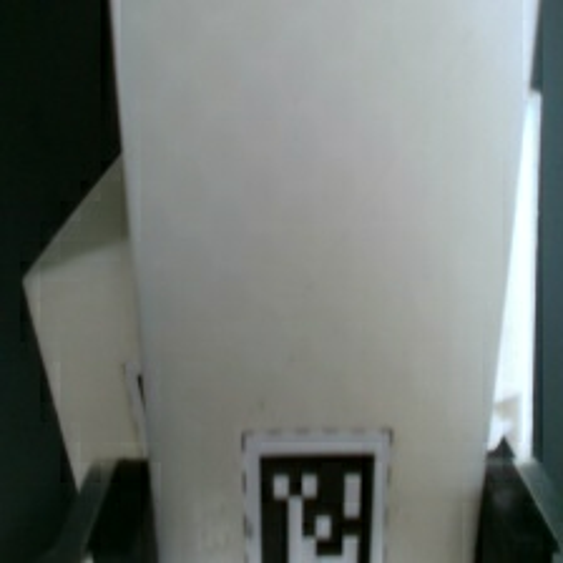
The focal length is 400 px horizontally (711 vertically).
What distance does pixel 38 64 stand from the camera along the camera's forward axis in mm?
200

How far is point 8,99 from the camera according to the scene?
7.94 inches

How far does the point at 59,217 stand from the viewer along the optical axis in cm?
21.4

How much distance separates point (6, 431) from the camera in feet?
0.765

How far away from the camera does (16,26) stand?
196mm

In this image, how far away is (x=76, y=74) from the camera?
0.663 feet
